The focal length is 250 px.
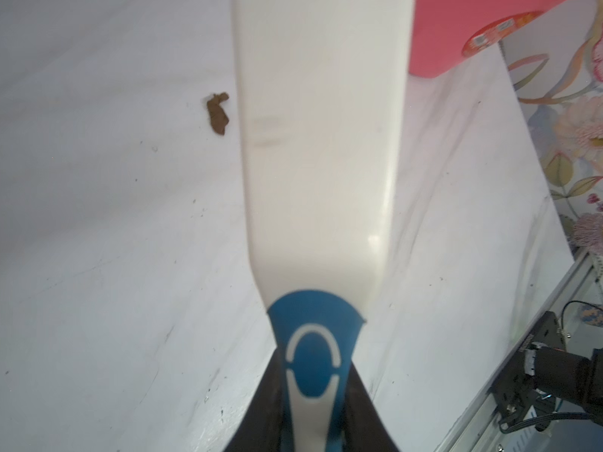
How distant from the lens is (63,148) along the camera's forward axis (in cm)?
19.9

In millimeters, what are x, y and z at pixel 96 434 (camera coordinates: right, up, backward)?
(-148, -141, -192)

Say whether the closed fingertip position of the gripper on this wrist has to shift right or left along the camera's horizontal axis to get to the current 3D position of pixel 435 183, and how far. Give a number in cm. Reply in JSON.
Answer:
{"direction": "right", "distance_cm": 18.8}

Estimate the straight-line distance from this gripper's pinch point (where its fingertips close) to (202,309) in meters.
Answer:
0.159

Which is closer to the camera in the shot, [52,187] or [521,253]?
[52,187]

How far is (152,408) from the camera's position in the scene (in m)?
0.206

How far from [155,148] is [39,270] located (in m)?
0.116

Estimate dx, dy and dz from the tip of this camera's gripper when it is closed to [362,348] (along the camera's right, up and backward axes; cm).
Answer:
(6.5, -8.0, -18.8)

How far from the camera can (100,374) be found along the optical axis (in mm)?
196

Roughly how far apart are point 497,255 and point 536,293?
124 millimetres

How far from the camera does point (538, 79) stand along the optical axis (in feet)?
1.591

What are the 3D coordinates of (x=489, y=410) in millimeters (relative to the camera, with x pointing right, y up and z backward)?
(269, -246, -357)

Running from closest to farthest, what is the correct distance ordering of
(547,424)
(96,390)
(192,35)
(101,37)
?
(96,390) → (101,37) → (192,35) → (547,424)

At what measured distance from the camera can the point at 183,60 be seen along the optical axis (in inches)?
9.37

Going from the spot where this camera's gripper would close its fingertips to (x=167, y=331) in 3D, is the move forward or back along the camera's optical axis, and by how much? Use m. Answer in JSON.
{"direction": "forward", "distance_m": 0.118}

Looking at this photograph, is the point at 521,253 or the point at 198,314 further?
the point at 521,253

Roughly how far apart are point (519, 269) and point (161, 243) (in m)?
0.530

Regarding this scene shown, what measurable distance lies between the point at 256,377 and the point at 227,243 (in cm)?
11.8

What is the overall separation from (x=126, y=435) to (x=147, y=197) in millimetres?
171

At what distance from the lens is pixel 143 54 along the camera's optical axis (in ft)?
0.740

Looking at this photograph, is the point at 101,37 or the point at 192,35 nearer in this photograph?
the point at 101,37

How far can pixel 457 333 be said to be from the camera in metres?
0.345

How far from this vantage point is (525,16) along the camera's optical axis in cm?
25.1

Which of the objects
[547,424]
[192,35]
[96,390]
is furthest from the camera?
[547,424]

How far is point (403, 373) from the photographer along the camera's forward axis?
0.997 feet

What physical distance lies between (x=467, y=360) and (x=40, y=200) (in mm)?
489

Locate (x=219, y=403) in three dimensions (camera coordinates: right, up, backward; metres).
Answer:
(-0.070, -0.143, -0.224)
